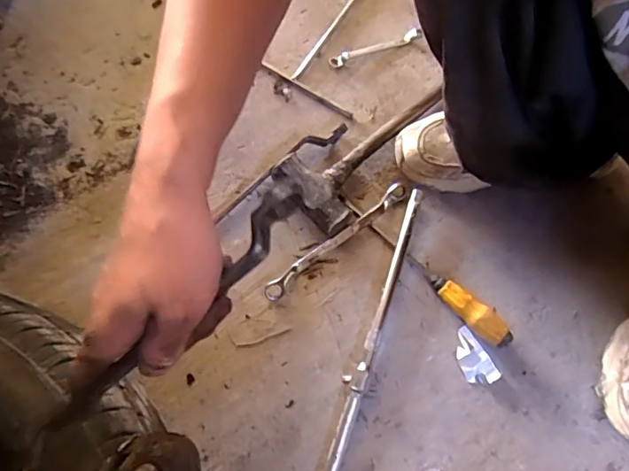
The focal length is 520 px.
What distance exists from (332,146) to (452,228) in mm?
187

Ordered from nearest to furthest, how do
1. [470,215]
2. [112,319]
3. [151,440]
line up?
[112,319] < [151,440] < [470,215]

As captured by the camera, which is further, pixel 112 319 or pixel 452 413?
pixel 452 413

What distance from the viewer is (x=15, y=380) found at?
40.6 centimetres

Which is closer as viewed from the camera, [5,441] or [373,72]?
[5,441]

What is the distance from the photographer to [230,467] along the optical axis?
557 millimetres

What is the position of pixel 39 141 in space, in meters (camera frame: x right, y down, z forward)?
(-0.360, -0.123, 0.676)

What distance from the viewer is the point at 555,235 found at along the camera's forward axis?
2.138 ft

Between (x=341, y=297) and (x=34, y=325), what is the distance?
1.064ft

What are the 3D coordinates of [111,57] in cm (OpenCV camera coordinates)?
(-28.0, -24.5, 71.2)

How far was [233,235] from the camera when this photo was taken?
2.113 feet

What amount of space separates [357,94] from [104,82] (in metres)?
0.346

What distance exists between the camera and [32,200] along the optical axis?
65.0 centimetres

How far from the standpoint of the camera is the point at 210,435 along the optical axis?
56.9 cm

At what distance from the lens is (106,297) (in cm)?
27.1

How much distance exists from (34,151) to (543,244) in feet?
2.171

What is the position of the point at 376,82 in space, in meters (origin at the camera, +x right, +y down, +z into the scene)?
(0.086, -0.212, 0.716)

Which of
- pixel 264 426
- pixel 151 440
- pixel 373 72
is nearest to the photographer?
pixel 151 440

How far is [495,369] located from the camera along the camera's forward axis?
593 millimetres

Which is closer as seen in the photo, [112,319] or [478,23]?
[112,319]

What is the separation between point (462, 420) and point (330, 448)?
152mm

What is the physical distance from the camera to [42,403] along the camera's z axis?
0.403 m

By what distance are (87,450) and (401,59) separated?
601mm
